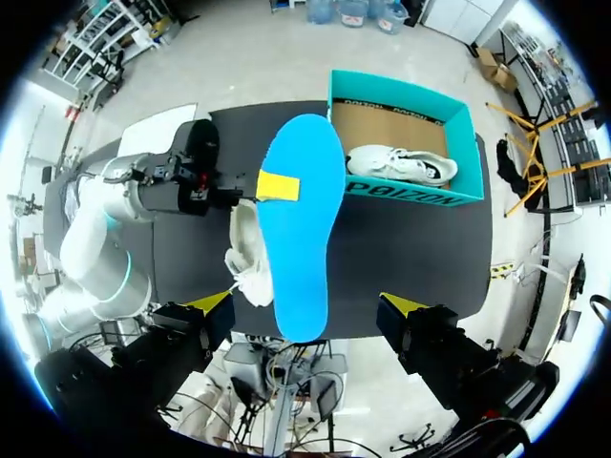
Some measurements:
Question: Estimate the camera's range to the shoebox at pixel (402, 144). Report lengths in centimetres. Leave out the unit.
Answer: 51

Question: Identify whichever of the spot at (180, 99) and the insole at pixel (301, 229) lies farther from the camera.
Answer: spot at (180, 99)

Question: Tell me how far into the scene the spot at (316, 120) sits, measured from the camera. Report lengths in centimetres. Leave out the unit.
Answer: 21

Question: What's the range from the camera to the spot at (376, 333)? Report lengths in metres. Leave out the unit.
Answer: 0.52

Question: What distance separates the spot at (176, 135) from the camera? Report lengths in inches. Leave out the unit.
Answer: 7

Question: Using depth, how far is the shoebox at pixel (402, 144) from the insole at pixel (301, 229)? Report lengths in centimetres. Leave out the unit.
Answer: 48

